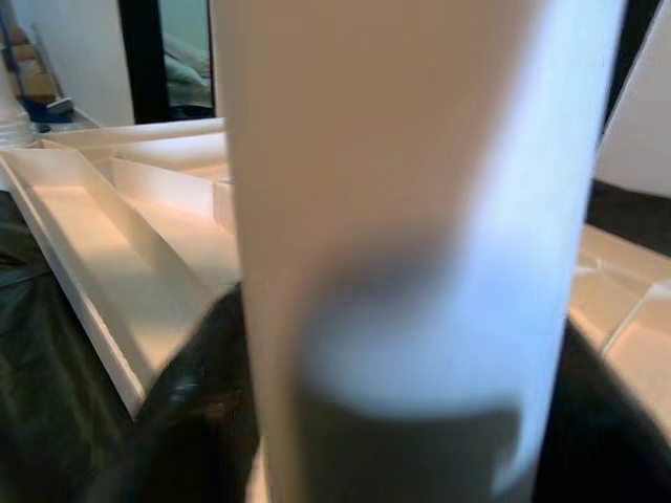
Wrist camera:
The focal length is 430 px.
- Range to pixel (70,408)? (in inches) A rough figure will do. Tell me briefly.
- The camera is separated from pixel (70,408) by 7 inches.
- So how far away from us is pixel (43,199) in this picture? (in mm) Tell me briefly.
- Pixel (43,199) is at a depth of 314 millimetres.
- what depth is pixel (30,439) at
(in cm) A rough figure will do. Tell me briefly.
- Measured from the camera, pixel (30,439) is 16 centimetres away.
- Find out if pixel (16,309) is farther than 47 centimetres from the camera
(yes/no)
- no
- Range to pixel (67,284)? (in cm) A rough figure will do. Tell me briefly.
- The distance from the camera to pixel (67,284) is 23 centimetres.
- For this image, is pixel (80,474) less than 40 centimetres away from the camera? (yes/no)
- yes
